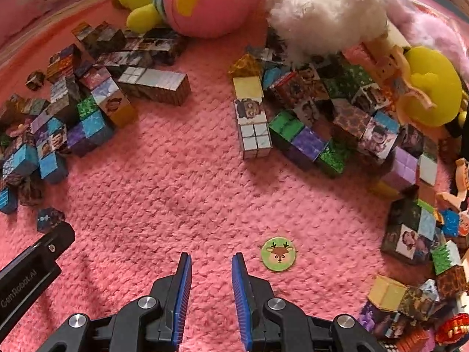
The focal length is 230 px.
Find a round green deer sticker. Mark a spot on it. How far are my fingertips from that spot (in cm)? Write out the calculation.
Where the fingertips would meet: at (215, 267), depth ≈ 12.9 cm
Round green deer sticker: at (278, 254), depth ≈ 15.0 cm
Ahead = object depth - fingertip depth = 15.0 - 12.9 = 2.1 cm
Right of the fingertips ≈ 4.3 cm
Down from the fingertips ≈ -0.2 cm
Distance = √(ahead² + right² + down²) = √(2.1² + 4.3² + (-0.2)²) = 4.8 cm
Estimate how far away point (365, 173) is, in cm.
15.0
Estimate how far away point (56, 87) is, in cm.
16.0
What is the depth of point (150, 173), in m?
0.171
